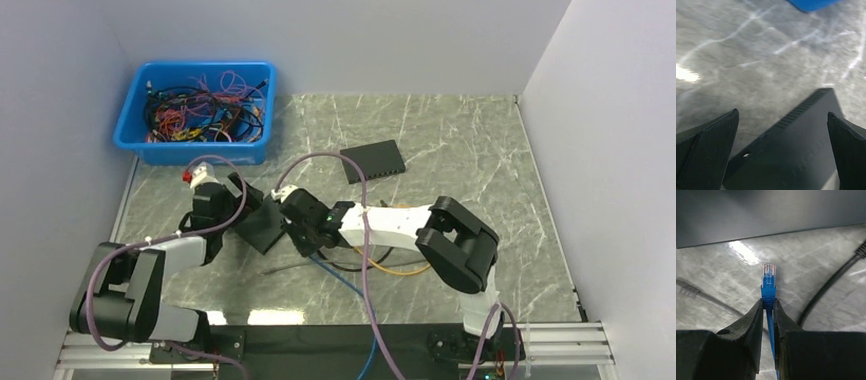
Prompt: I want to know the distance between the gripper fingertips and the switch near (797, 150). In millimeters, please. Answer in JSON.
Response: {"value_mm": 47}

